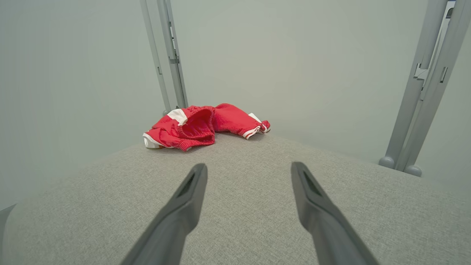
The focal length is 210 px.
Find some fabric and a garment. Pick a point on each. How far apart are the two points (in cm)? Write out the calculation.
Fabric: pixel (435, 234), depth ≈ 22.5 cm
Garment: pixel (185, 130), depth ≈ 45.3 cm
Offset in the image plane ≈ 36.4 cm
Depth offset = 45.3 − 22.5 = 22.8 cm
Distance = √(offset in the image plane² + depth offset²) = √(36.4² + 22.8²) = 43.0 cm
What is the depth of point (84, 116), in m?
0.852
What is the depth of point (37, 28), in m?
0.682
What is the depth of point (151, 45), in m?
0.977
